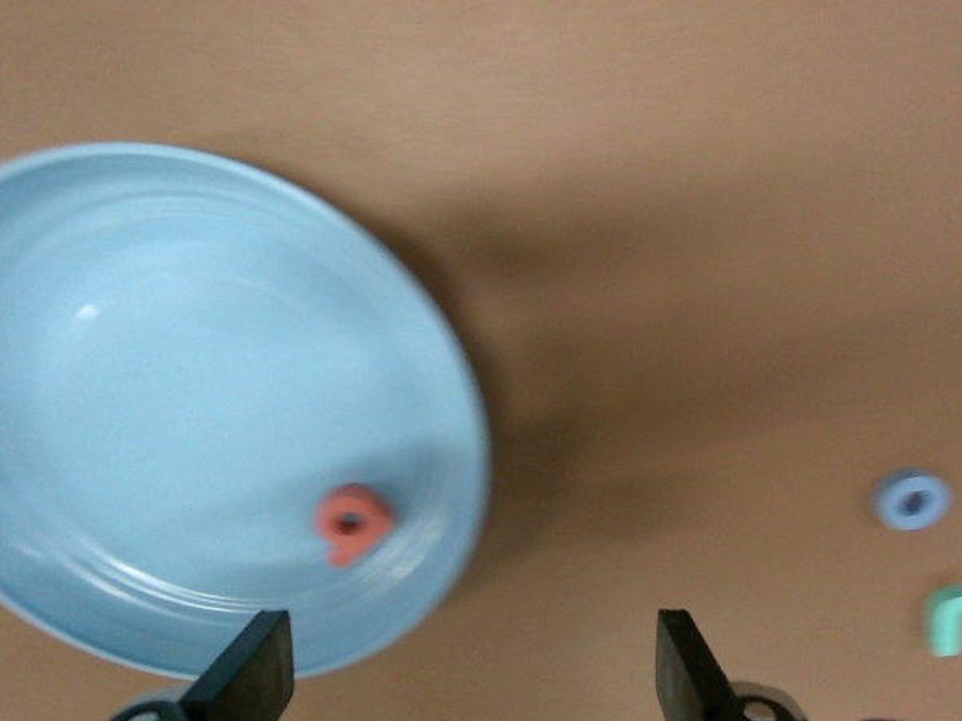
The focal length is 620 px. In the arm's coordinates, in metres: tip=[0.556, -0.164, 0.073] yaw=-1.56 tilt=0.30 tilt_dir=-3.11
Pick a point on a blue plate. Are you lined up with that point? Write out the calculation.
Blue plate: pixel (160, 399)
Spot straight below the gripper: (483, 508)
Offset right in the picture ≈ -0.115 m
Offset up in the picture ≈ 0.036 m
Picture right, in the arm's axes = (cos(yaw), sin(yaw)) = (cos(-1.56), sin(-1.56)) = (0.011, -1.000)
Picture up, in the arm's axes = (-sin(yaw), cos(yaw)) = (1.000, 0.011)
Move = offset right · picture right + offset up · picture up = -0.115 · (0.011, -1.000) + 0.036 · (1.000, 0.011) = (0.035, 0.115) m
Goal = tip + move = (0.556, -0.164) + (0.035, 0.115) = (0.591, -0.049) m
Distance to move = √(0.035² + 0.115²) = 0.120 m
Lined up (within 0.02 m)? 0.120 ≥ 0.02, so no
